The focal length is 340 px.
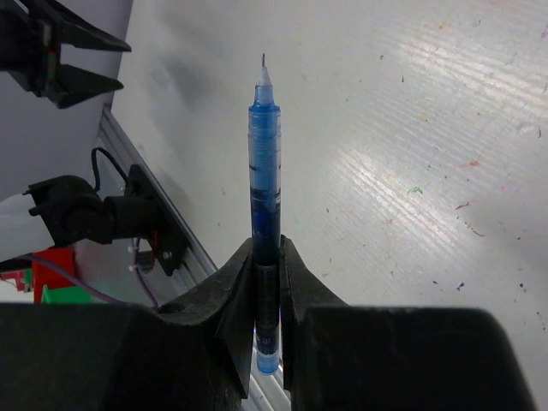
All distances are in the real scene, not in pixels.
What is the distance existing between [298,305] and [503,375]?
0.166 ft

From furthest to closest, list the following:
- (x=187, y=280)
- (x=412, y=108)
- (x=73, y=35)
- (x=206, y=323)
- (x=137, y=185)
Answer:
(x=137, y=185) → (x=187, y=280) → (x=73, y=35) → (x=412, y=108) → (x=206, y=323)

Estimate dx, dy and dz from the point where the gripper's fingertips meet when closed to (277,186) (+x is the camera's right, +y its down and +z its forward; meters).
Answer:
(0.005, -0.024, -0.043)

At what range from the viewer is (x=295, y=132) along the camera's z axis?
0.31 m

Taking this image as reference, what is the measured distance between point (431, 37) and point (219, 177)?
0.26 meters

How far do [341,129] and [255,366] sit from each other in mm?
263

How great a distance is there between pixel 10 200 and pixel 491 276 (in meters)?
0.48

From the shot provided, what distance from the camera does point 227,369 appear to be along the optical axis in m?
0.07

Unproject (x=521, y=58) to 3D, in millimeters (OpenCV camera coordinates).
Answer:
(137, -83, 190)

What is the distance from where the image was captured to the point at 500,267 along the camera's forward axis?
20.0cm

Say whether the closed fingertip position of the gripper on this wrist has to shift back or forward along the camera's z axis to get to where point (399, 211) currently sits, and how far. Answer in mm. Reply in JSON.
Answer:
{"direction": "forward", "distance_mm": 95}

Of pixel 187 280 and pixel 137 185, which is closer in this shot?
pixel 187 280

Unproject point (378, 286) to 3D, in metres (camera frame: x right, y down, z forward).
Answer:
(0.075, 0.063, 0.258)

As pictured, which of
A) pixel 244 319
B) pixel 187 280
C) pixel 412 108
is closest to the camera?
pixel 244 319

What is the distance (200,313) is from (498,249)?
196mm

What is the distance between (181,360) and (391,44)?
259 millimetres

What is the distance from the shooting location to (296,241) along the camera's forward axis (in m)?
0.32

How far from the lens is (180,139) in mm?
463

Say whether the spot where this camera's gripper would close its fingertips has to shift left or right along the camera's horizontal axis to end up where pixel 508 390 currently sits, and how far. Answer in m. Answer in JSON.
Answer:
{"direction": "right", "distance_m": 0.026}

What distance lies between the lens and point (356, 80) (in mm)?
265

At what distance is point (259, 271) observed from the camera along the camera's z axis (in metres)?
0.12

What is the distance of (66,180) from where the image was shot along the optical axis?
1.399 feet

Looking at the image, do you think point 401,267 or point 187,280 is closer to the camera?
point 401,267

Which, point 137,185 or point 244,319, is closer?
point 244,319

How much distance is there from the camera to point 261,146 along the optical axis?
0.320 feet

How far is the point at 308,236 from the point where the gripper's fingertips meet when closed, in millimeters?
160

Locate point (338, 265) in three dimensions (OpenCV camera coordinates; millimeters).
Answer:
(49, 52, 283)
